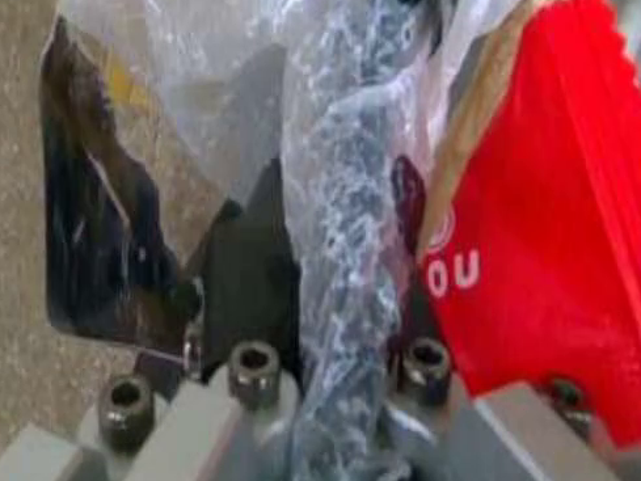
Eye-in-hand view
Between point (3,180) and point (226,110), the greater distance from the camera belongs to point (3,180).
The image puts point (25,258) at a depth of 324 mm.
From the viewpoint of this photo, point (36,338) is 319 mm away.
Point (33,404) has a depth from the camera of 313 mm.
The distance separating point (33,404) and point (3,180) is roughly 92 mm.
